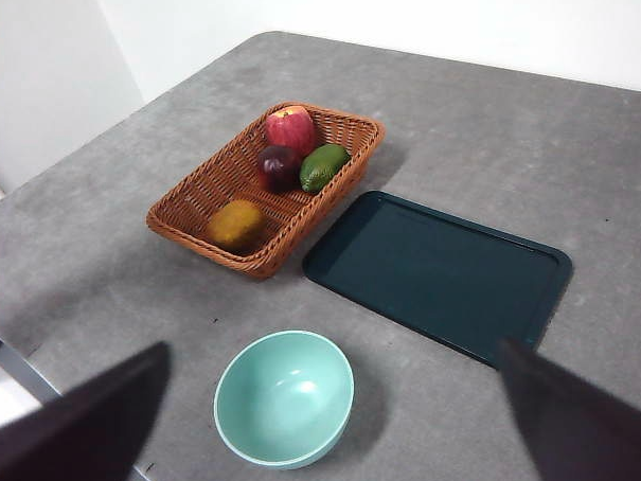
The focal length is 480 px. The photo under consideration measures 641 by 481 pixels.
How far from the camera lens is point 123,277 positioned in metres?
0.610

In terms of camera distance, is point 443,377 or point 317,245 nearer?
point 443,377

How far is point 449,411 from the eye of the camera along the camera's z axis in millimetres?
425

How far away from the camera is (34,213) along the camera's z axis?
73.2cm

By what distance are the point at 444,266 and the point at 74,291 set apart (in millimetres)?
451

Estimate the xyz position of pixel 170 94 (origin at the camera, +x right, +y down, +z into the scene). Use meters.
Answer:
(-0.286, -0.278, 0.924)

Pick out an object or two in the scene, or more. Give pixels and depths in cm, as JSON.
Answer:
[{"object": "wicker basket", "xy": [198, 198], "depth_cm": 63.2}, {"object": "dark purple fruit", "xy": [277, 165], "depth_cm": 61.6}, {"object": "red fruit", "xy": [290, 125], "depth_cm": 64.7}, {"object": "mint-green bowl", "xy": [285, 398], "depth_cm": 45.5}, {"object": "green fruit", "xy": [323, 165], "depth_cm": 60.1}, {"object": "yellow-brown fruit", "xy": [236, 224], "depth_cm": 55.3}]

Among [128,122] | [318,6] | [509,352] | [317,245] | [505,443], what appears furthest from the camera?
[318,6]

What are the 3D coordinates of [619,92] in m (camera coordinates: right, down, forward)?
(0.442, -0.219, 0.698)

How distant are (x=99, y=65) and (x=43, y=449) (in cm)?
150.9

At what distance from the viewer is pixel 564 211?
22.06 inches

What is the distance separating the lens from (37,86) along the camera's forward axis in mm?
1268

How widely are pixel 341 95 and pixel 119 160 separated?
0.384 m

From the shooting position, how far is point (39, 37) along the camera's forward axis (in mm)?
1223

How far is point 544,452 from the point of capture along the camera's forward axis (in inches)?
3.93

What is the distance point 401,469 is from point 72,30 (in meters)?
1.353

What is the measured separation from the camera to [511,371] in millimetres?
113

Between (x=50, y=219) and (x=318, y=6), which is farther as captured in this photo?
(x=318, y=6)
